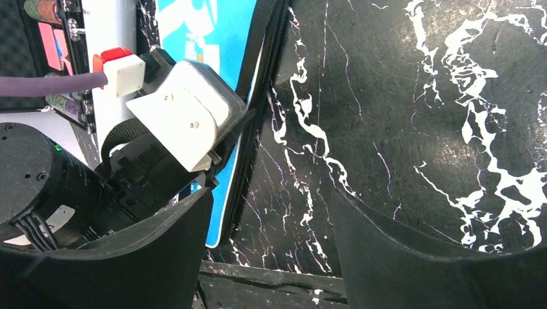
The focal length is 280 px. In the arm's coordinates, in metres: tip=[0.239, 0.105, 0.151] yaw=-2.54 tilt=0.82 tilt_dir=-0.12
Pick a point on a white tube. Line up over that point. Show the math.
White tube: at (109, 14)
Going straight down, the gripper lands at: (368, 137)
Gap right in the image ≈ -0.348 m
Gap up in the image ≈ 0.120 m
Image right, in the arm's axes = (cos(yaw), sin(yaw)) = (cos(-2.54), sin(-2.54)) = (-0.824, -0.566)
Image up, in the arm's axes = (-sin(yaw), cos(yaw)) = (0.566, -0.824)
Move = gap right × image right + gap up × image up = -0.348 × (-0.824, -0.566) + 0.120 × (0.566, -0.824) = (0.355, 0.098) m
New position = tip + move = (0.239, 0.105) + (0.355, 0.098) = (0.594, 0.203) m
Length of the move = √(0.355² + 0.098²) = 0.368 m
Already lined up (within 0.02 m)? 0.368 ≥ 0.02, so no
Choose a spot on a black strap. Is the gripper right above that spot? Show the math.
Black strap: at (249, 62)
Going straight down, the gripper lands at: (368, 137)
Gap right in the image ≈ -0.127 m
Gap up in the image ≈ 0.062 m
Image right, in the arm's axes = (cos(yaw), sin(yaw)) = (cos(-2.54), sin(-2.54)) = (-0.824, -0.566)
Image up, in the arm's axes = (-sin(yaw), cos(yaw)) = (0.566, -0.824)
Move = gap right × image right + gap up × image up = -0.127 × (-0.824, -0.566) + 0.062 × (0.566, -0.824) = (0.140, 0.021) m
New position = tip + move = (0.239, 0.105) + (0.140, 0.021) = (0.379, 0.126) m
Length of the move = √(0.140² + 0.021²) = 0.142 m
Lined up (within 0.02 m)? 0.142 ≥ 0.02, so no
